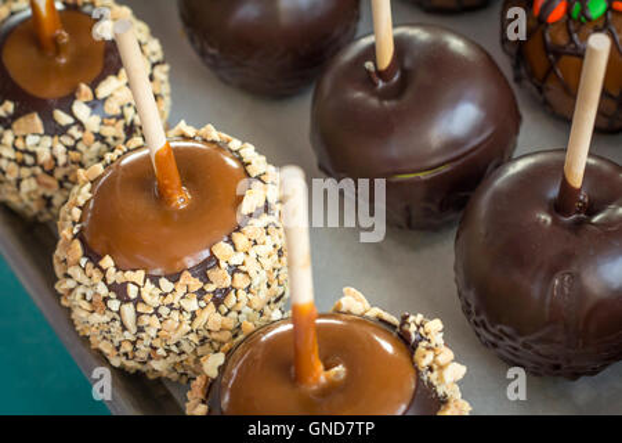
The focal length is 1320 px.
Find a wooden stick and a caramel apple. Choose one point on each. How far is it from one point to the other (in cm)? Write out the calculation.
Wooden stick: pixel (300, 277), depth: about 37.7 cm
Caramel apple: pixel (347, 352), depth: about 41.3 cm
Difference across the image: about 2.9 cm
Depth difference = 41.3 - 37.7 = 3.6 cm
Total distance = sqrt(difference across the image^2 + depth difference^2) = sqrt(2.9^2 + 3.6^2) = 4.6 cm
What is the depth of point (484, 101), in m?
0.499
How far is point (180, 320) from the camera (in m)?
0.455
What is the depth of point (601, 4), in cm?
50.9
